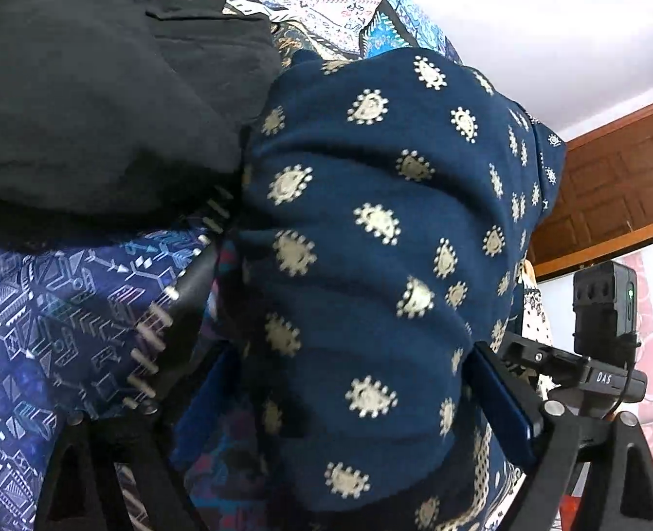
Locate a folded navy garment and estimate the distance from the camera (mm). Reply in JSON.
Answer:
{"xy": [389, 222], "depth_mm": 72}

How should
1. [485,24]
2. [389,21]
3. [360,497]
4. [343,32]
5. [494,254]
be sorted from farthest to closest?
1. [485,24]
2. [389,21]
3. [343,32]
4. [494,254]
5. [360,497]

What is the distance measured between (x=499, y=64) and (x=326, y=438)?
170.3 centimetres

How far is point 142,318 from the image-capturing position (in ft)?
0.290

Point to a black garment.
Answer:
(83, 96)

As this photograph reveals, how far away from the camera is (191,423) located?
0.224 feet

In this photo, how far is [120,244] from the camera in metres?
0.089

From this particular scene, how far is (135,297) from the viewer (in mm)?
88

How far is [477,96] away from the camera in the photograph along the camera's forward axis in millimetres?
74

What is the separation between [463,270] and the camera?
8.0 cm

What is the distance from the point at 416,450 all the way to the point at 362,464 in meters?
0.016

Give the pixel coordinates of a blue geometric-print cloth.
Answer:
[34, 330]

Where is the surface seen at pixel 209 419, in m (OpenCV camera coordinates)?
(-0.038, 0.048, 0.080)

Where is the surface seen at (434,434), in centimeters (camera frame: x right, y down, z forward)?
(2.9, 4.8, 7.0)

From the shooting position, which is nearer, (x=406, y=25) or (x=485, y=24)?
(x=406, y=25)

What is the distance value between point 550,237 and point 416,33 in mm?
1686

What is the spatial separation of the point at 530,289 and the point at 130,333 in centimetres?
42.9

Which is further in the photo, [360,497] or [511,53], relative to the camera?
[511,53]

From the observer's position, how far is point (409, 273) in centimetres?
7.1

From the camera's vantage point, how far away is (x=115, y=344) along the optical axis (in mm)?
80
